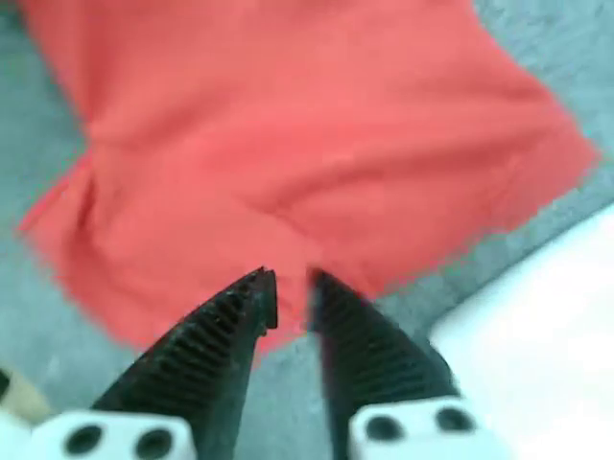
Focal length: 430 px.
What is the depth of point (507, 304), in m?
0.21
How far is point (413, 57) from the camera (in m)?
0.19
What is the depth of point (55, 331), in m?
0.19
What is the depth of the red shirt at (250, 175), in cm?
20.4
